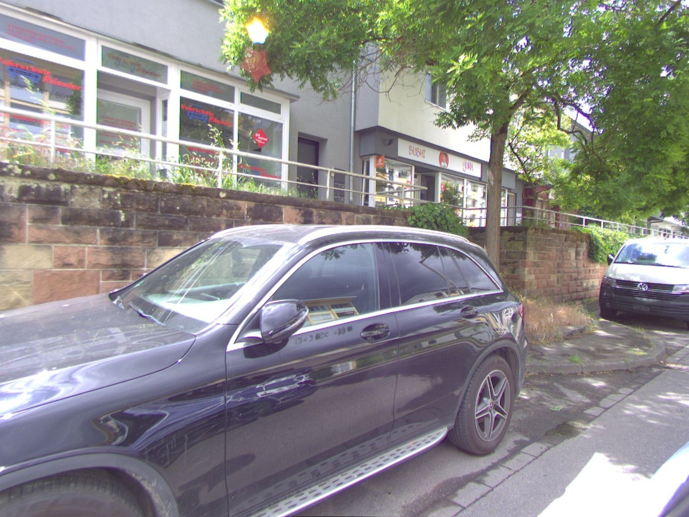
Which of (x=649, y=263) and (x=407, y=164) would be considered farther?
(x=407, y=164)

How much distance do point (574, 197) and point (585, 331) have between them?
16.5ft

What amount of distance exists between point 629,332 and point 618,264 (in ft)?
10.3

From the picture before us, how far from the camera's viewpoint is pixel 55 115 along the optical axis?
3.75 meters

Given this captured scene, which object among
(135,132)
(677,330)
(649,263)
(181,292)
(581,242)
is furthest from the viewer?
(581,242)

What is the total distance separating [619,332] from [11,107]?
28.8 ft

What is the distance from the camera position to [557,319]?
6922 millimetres

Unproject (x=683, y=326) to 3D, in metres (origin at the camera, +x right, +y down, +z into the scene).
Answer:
(7.21, 1.39, 9.32)

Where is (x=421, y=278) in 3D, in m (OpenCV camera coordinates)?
(0.54, 0.13, 3.07)

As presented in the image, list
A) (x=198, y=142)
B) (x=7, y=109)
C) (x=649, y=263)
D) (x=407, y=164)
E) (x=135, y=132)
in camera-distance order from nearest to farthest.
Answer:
1. (x=7, y=109)
2. (x=135, y=132)
3. (x=198, y=142)
4. (x=649, y=263)
5. (x=407, y=164)

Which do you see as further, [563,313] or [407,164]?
[407,164]

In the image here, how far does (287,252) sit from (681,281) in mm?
9827

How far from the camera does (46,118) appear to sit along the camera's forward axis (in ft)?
11.8

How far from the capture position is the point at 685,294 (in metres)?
8.90

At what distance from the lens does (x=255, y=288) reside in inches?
137

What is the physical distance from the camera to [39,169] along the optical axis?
135 inches

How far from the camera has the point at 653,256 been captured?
36.0 ft

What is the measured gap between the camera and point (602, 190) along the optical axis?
236 inches

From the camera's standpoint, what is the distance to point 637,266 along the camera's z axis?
31.9 ft

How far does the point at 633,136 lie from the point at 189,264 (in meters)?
5.75

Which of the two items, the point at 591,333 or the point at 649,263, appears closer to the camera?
the point at 591,333

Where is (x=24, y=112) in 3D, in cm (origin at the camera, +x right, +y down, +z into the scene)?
(-266, -116, 346)

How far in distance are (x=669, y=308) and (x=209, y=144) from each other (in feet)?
31.2
